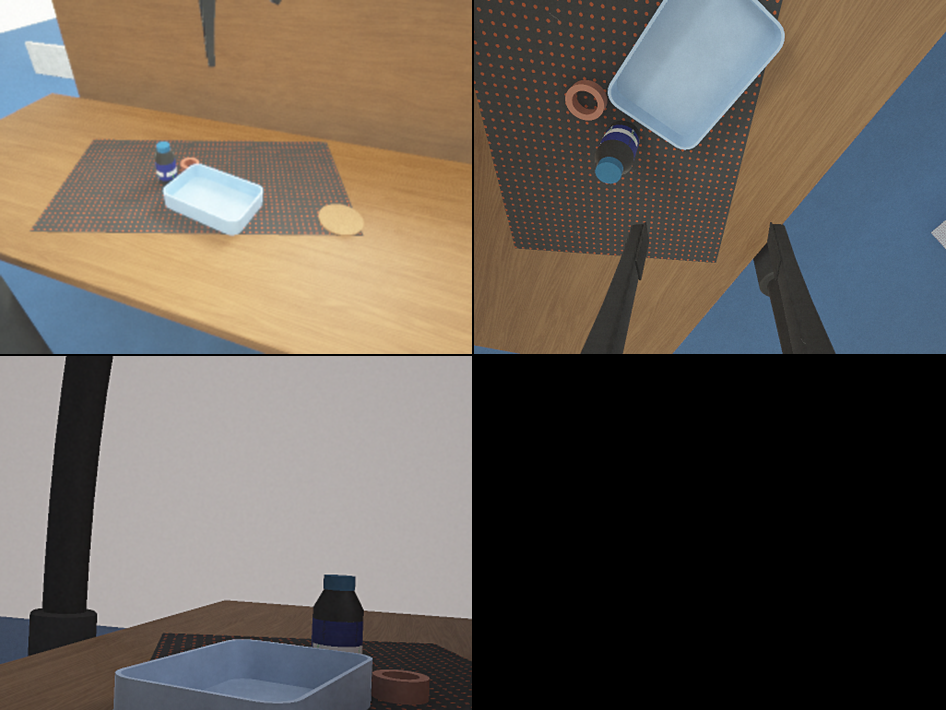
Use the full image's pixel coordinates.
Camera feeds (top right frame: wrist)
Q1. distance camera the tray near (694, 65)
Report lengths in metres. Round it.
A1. 0.40

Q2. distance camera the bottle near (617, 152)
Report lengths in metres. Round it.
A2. 0.38

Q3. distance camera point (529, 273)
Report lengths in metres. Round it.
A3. 0.60

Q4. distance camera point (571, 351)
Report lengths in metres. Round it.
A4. 0.76

